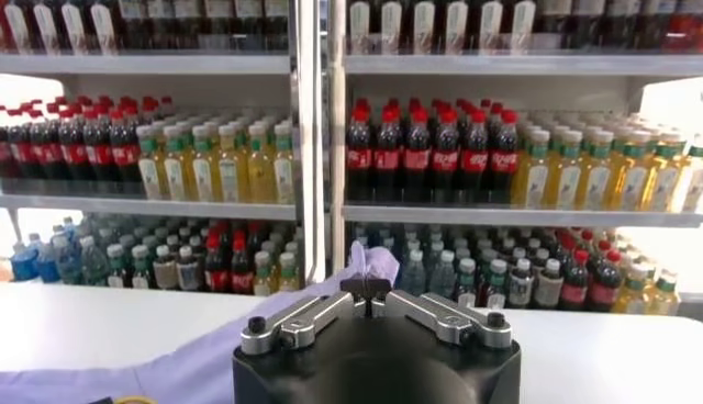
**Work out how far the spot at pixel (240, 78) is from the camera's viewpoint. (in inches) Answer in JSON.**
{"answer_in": 46.9}

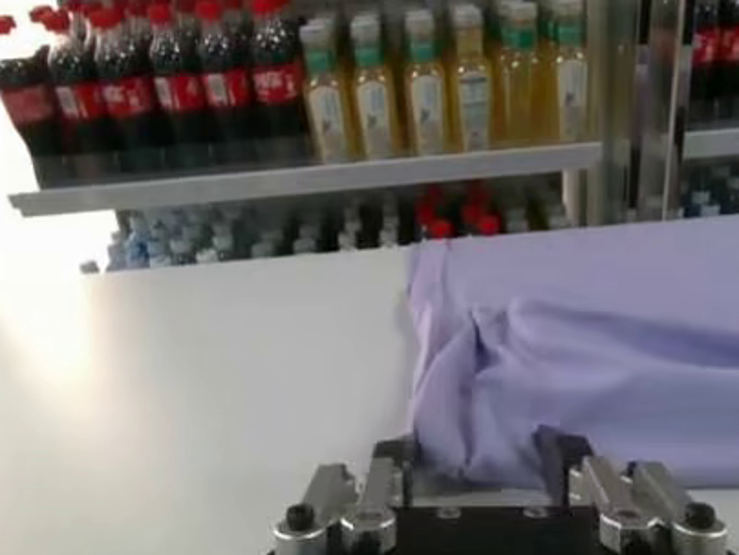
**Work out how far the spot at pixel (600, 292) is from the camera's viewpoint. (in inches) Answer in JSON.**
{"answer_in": 12.8}

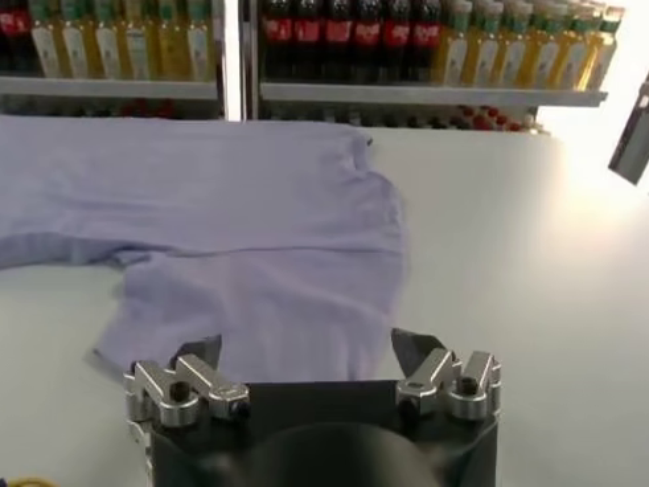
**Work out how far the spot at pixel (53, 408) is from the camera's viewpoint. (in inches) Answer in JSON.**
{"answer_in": 8.6}

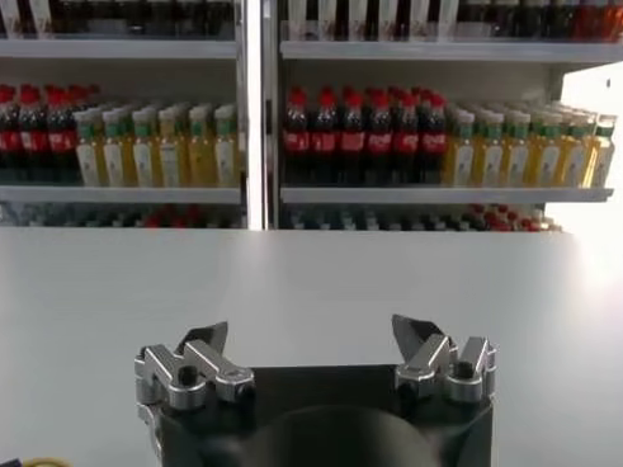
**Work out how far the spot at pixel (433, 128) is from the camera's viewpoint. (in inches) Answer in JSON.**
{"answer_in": 42.6}

